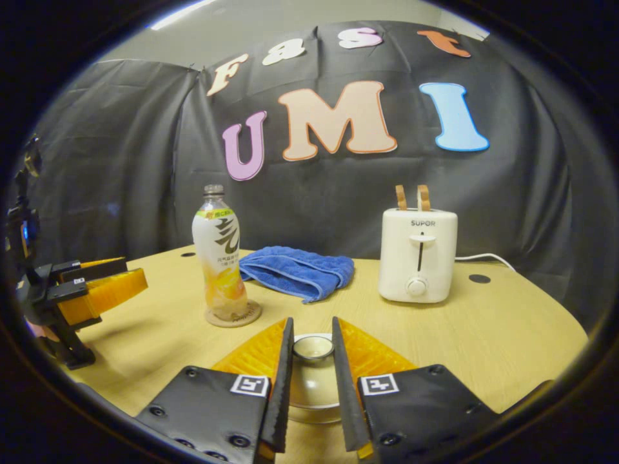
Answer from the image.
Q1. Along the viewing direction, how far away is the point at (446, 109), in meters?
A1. 0.440 meters

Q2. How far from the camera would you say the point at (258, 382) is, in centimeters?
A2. 5.9 centimeters

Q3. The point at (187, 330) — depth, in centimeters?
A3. 24.2 centimeters

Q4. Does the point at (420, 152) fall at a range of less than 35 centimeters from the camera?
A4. No

